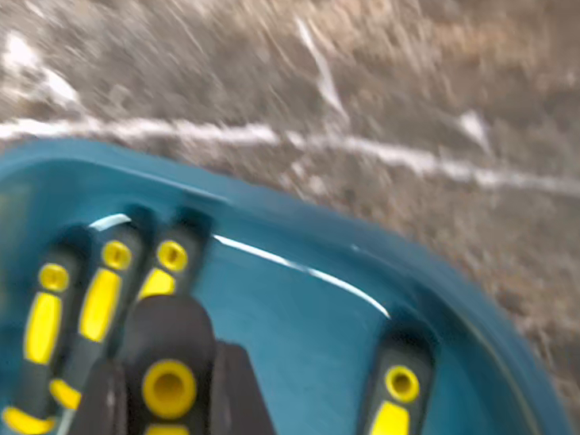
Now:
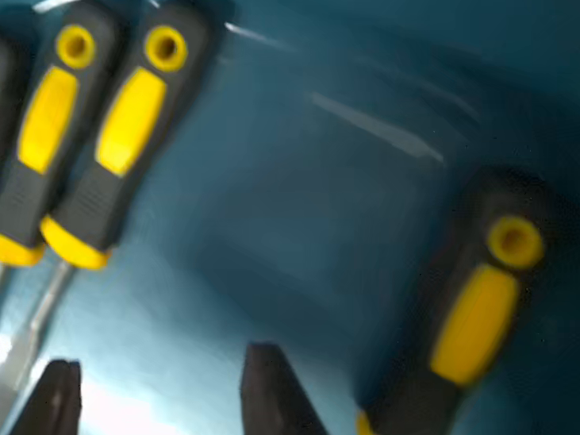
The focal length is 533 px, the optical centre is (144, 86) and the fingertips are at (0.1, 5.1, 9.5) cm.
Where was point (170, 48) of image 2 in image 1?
[175, 255]
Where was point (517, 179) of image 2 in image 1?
[404, 339]
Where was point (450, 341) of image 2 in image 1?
out of view
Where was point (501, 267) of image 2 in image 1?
[396, 402]
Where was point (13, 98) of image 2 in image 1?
[77, 289]
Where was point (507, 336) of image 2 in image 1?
out of view
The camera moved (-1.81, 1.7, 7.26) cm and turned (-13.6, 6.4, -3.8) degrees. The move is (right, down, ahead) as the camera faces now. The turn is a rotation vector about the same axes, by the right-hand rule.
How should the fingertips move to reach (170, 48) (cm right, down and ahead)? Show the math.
In image 1: (175, 255)
Lens distortion: small, but non-square pixels can throw off triangulation
Depth ≈ 11.6 cm
Right of the camera = (x - centre x) * depth / focal length = (170 - 144) * 11.6 / 533 = 0.6 cm
Down from the camera = (y - centre y) * depth / focal length = (48 - 86) * 11.6 / 533 = -0.8 cm
Offset = (right, down, depth) - fingertips = (0.6, -0.8, 11.6) - (0.1, 5.1, 9.5) = (0.5, -5.9, 2.1) cm
Would closing now pinch that exact spot? no
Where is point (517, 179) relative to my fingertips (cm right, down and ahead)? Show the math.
In image 1: (404, 339)
Lens distortion: small
Corrected for the turn = (404, 339) rotated by (13.6, -6.4, 3.8) degrees = (306, 203)
Disparity in x = 306 - 517 = -211 px
Pixels from centre = 306 - 144 = 162 px
Depth = (focal length * move right - pixels from centre * move ahead) / disparity = (533 * (-1.81) - 162 * 7.26) / (-211) = (-964.73 - 1176.12) / (-211) = -2140.85 / (-211) = 10.1 cm
Right of the camera ≈ 7.1 cm
Down from the camera ≈ 1.6 cm
Offset = (right, down, depth) - fingertips = (7.1, 1.6, 10.1) - (0.1, 5.1, 9.5) = (7.0, -3.5, 0.6) cm
Would closing now pinch that exact spot? no
